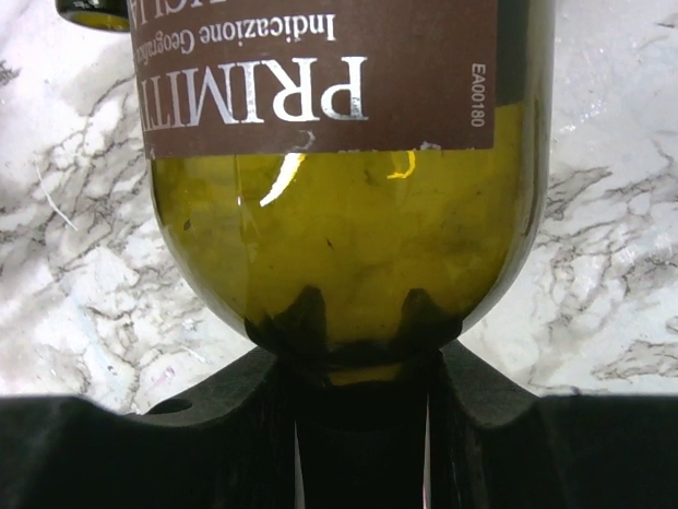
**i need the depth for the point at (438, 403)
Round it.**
9 centimetres

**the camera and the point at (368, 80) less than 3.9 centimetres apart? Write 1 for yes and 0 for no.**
0

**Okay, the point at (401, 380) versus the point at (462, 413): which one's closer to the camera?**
the point at (462, 413)

